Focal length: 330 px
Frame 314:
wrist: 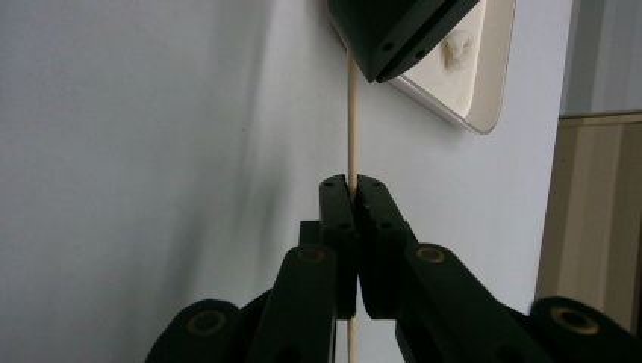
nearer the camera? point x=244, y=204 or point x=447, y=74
Point x=244, y=204.
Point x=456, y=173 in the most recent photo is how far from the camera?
22.0 centimetres.
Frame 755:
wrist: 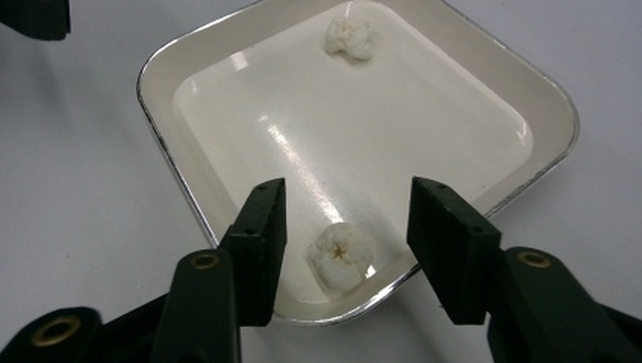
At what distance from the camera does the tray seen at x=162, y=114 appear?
15.3 centimetres.
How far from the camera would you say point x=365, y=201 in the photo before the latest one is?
8.2 centimetres.
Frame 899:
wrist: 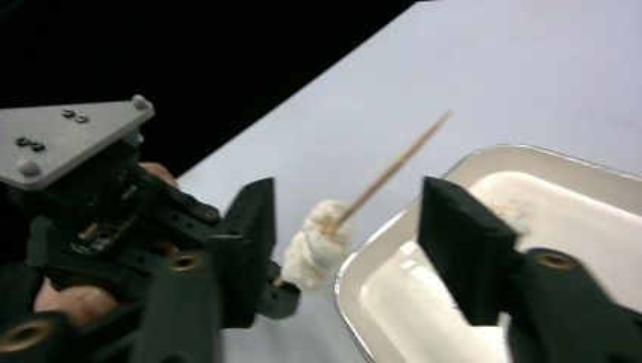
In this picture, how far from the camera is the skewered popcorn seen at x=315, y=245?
12.0 centimetres.
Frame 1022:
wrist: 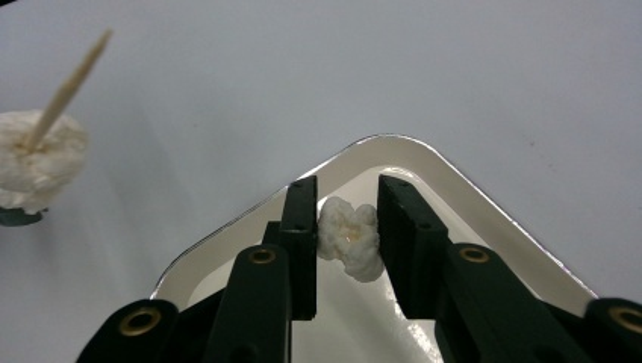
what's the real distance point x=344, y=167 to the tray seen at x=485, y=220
6.9 centimetres.
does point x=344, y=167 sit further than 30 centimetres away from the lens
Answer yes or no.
No.
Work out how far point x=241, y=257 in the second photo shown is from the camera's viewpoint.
6.8 centimetres.
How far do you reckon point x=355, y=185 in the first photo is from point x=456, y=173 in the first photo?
15.4 centimetres.
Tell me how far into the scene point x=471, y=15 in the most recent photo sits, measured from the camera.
22.7 centimetres.
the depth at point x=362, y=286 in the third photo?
20.2 centimetres.
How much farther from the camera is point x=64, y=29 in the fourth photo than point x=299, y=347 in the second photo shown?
16.5 centimetres.
